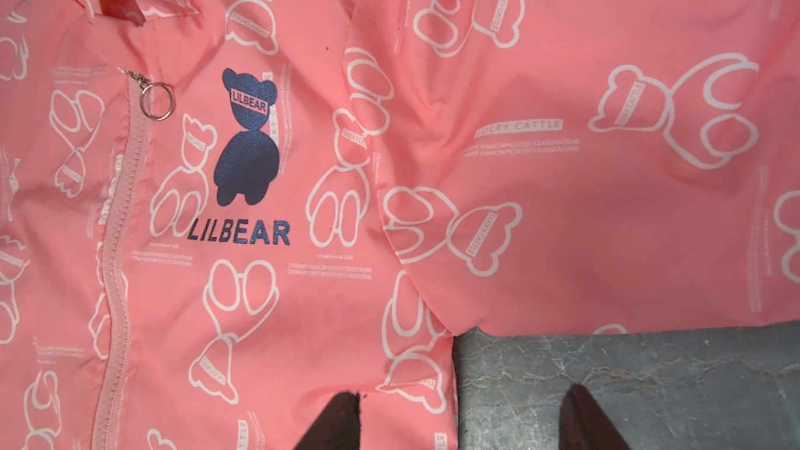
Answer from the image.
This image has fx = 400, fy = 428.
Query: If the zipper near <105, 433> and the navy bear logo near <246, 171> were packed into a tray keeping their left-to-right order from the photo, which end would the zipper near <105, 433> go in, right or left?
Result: left
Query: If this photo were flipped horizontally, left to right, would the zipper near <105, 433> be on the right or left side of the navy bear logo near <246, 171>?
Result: right
